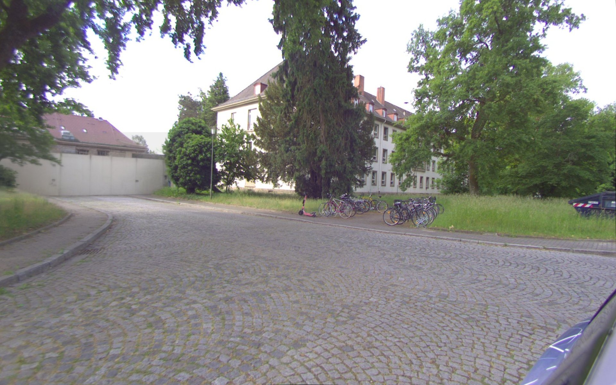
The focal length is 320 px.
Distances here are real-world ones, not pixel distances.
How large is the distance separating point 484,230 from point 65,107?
3599 cm

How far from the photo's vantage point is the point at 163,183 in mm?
37059

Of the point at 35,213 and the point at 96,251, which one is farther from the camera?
the point at 35,213

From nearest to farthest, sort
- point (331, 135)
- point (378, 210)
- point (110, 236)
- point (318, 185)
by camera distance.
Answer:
point (110, 236) < point (378, 210) < point (331, 135) < point (318, 185)

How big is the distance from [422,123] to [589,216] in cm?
1912

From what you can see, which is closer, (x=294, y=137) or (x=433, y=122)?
(x=294, y=137)

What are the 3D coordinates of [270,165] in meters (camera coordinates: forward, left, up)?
(24.69, 2.57, 1.74)

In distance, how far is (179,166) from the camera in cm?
2572

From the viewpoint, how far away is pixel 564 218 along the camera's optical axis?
13.1 meters

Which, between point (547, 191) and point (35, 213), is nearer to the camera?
point (35, 213)

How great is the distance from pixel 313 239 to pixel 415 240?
9.99 ft

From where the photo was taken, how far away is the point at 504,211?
40.7 ft

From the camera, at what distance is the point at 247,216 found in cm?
1501

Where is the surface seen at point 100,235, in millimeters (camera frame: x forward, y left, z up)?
(9084, 5793, -1265)

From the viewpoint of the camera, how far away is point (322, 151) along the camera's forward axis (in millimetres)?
20888

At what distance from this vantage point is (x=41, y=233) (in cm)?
807

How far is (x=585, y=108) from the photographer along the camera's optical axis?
36.2m

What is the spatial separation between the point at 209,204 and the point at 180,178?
258 inches

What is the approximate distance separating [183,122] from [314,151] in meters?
13.4

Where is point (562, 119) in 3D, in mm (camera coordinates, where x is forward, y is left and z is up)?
(36655, -29726, 7658)

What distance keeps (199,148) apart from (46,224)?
17.3 m

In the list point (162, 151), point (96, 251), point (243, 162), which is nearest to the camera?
point (96, 251)

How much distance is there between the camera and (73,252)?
6.84 metres
